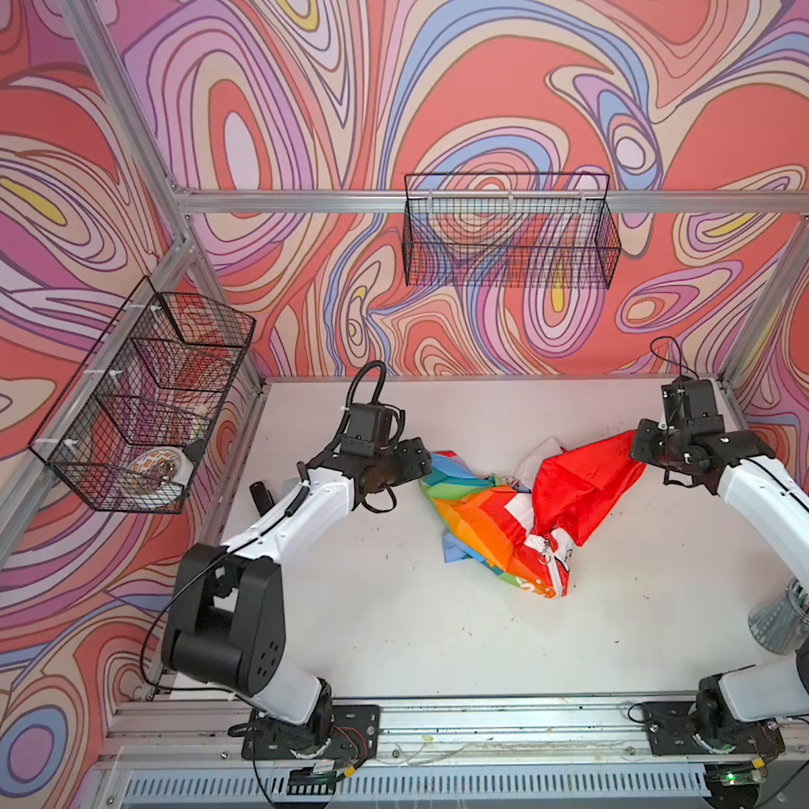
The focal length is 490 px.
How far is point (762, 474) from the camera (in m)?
0.552
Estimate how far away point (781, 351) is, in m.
1.062
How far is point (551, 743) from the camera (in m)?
0.743
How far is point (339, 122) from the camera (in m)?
0.833
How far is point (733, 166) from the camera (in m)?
0.889
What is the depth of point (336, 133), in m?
0.842
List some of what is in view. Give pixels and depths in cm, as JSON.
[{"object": "round tin in basket", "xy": [161, 472], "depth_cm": 71.7}]
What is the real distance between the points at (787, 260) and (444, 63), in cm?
75.4
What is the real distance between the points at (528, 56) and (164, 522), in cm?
100.8
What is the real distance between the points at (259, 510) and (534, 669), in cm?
58.4
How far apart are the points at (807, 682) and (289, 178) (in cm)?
104.2
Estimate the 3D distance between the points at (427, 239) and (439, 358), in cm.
30.6
